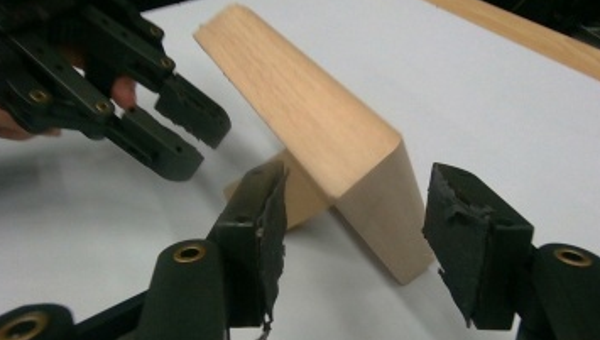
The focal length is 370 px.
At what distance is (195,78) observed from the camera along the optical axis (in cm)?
35.6

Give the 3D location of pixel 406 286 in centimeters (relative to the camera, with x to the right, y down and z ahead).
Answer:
(5.9, 6.5, 20.0)

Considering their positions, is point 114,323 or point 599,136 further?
point 599,136

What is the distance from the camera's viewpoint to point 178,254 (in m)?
0.07

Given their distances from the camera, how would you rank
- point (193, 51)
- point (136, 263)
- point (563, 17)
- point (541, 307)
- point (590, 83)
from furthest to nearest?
1. point (563, 17)
2. point (193, 51)
3. point (590, 83)
4. point (136, 263)
5. point (541, 307)

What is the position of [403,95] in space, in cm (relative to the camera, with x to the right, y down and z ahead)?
(9.1, -6.5, 31.8)

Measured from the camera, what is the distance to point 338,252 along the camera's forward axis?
21.7cm

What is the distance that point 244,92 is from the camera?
141 millimetres

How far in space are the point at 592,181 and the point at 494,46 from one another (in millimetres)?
184

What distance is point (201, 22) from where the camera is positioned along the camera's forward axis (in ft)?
1.43

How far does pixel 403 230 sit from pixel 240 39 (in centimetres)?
10.6

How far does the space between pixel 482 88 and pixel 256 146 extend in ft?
0.67

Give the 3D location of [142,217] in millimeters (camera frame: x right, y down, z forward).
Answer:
(-102, 31, 246)

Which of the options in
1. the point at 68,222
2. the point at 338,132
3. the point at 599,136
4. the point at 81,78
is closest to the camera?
the point at 338,132

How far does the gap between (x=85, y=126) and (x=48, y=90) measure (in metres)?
0.02

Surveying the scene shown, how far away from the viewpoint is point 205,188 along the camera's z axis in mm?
259

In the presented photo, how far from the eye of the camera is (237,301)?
74 millimetres

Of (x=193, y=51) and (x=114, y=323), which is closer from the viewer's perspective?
(x=114, y=323)

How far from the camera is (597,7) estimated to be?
1521 millimetres

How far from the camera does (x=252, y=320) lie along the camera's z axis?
2.95 inches

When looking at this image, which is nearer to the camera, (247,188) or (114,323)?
(114,323)

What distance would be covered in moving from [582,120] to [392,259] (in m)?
0.23

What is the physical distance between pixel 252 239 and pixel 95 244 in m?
0.20
